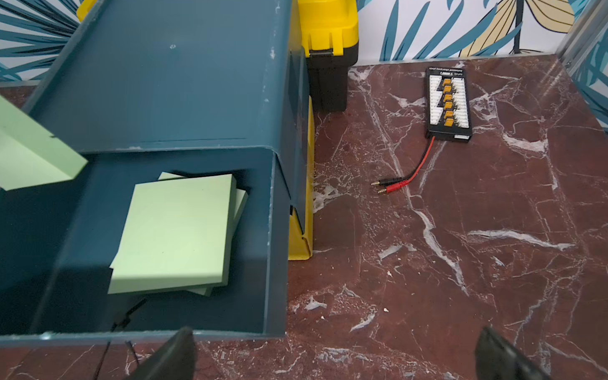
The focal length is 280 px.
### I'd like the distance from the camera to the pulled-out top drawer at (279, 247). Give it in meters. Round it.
0.18

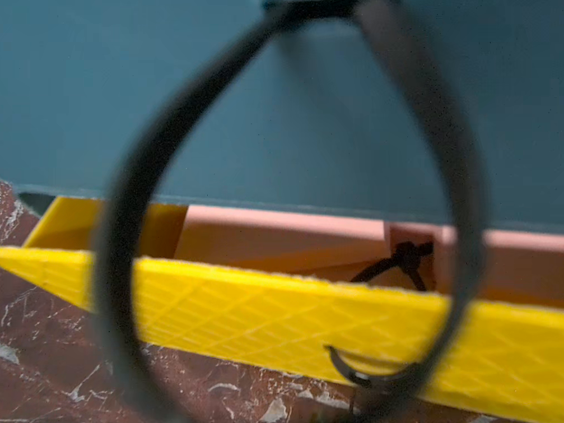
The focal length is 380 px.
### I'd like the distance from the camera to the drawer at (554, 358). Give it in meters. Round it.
0.08

